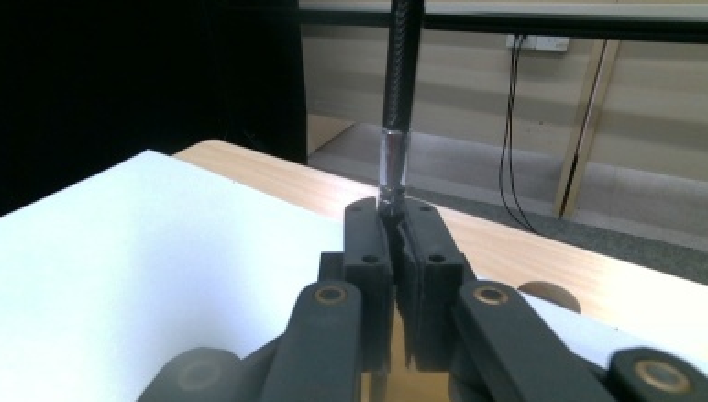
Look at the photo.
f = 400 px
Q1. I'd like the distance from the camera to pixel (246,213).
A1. 0.419 m.

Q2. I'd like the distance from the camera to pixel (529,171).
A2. 1.448 m.

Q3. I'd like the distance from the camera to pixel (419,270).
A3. 0.077 m.

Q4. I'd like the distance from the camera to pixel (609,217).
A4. 1.410 m.

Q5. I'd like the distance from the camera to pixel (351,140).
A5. 2.098 m.

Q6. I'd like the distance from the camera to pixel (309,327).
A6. 0.062 m.

